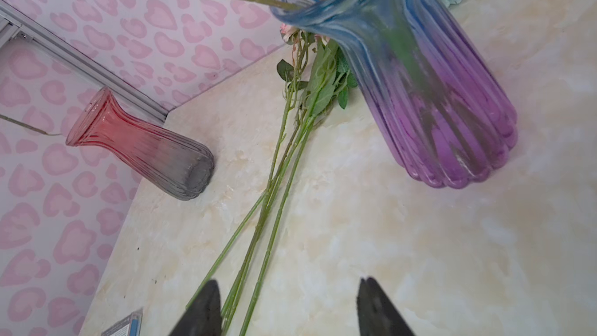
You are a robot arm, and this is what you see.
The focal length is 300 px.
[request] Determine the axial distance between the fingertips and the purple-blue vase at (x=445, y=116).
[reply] roughly 13.0 centimetres
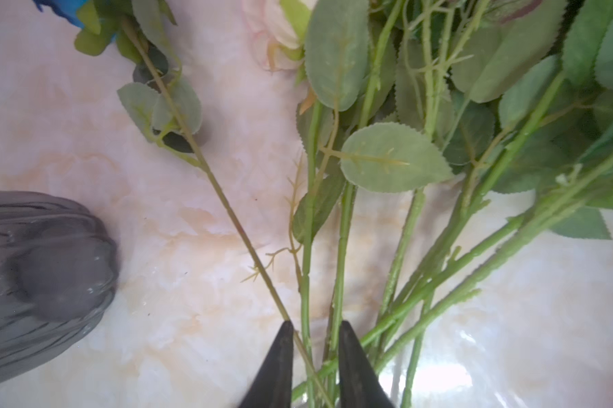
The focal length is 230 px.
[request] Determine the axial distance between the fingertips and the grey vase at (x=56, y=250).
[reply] roughly 4.5 centimetres
